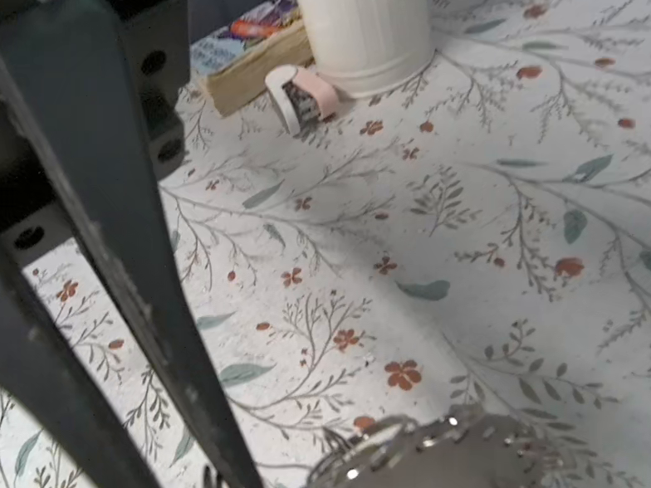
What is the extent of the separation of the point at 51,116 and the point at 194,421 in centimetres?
4.9

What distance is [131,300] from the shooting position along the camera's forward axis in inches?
3.18

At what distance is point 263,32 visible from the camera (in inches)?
20.45

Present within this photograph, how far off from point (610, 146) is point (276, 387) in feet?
0.727

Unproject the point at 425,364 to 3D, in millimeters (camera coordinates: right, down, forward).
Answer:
(44, 54, 274)

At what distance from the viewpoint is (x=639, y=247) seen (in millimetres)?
291

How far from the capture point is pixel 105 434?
7.7cm

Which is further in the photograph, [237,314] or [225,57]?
[225,57]

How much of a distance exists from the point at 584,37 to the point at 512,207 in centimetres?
15.6

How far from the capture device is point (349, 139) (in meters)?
0.416

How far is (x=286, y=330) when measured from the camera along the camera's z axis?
31.0cm

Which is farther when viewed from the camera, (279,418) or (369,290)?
(369,290)

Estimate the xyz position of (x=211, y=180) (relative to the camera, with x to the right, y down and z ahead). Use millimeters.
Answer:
(-93, -46, 432)

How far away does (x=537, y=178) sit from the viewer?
1.114ft

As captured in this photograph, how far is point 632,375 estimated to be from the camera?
0.249m

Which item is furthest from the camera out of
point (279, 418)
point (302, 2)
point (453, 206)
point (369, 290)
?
point (302, 2)

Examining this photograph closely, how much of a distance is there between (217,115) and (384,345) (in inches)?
11.45

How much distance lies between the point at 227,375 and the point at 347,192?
142 mm

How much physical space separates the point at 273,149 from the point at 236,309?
149mm

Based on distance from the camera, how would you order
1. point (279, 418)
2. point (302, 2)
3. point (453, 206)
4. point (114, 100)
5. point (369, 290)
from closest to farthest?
point (114, 100), point (279, 418), point (369, 290), point (453, 206), point (302, 2)

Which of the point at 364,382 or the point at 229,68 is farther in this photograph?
the point at 229,68

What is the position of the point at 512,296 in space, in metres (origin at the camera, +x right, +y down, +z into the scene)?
(0.086, 0.024, 0.289)

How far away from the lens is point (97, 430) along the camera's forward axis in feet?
0.250
